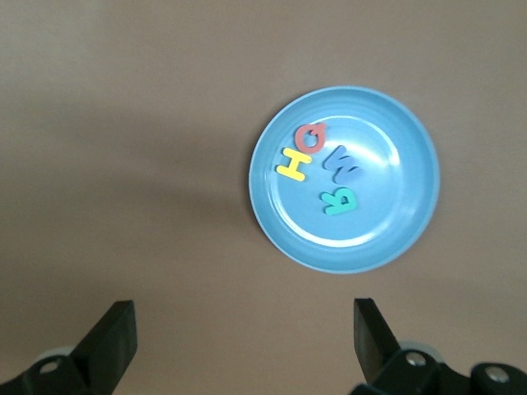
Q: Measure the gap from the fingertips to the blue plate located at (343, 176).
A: 263 millimeters
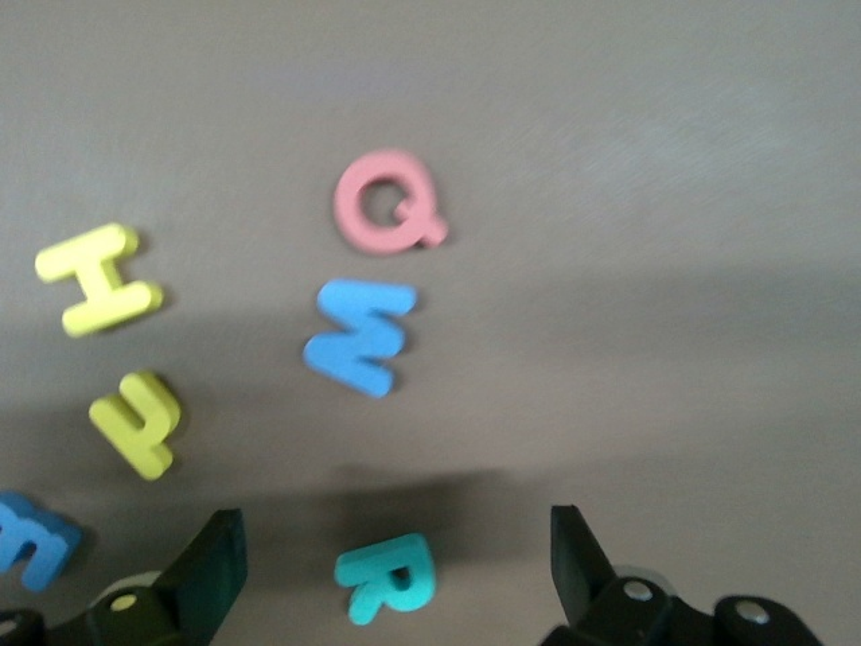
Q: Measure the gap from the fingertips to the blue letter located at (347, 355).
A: 54 millimeters
